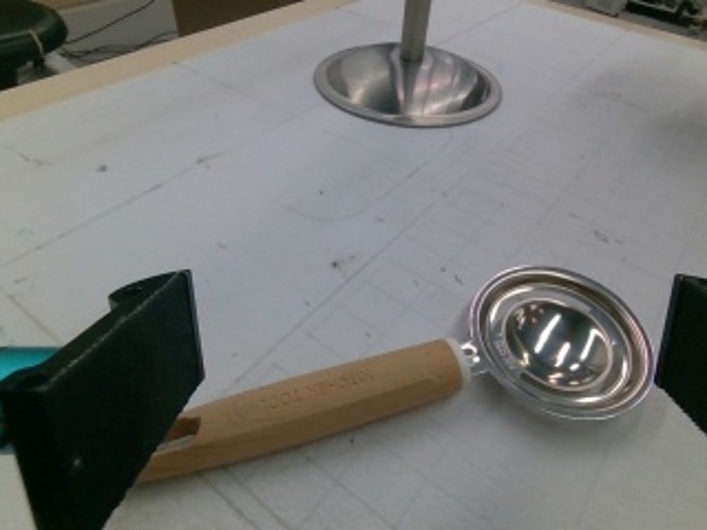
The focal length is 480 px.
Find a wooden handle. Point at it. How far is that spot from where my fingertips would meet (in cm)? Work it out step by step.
Where the fingertips would meet: at (421, 296), depth ~ 11.4 cm
Wooden handle: at (299, 409), depth ~ 15.8 cm
Forward = object depth - fingertip depth = 15.8 - 11.4 = 4.4 cm
Right of the fingertips ~ -3.6 cm
Down from the fingertips ~ 4.0 cm
Total distance = sqrt(forward**2 + right**2 + down**2) = sqrt(4.4**2 + (-3.6)**2 + 4.0**2) = 7.0 cm
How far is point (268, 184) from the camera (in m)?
0.273
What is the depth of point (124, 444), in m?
0.066
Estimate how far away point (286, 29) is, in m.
0.445
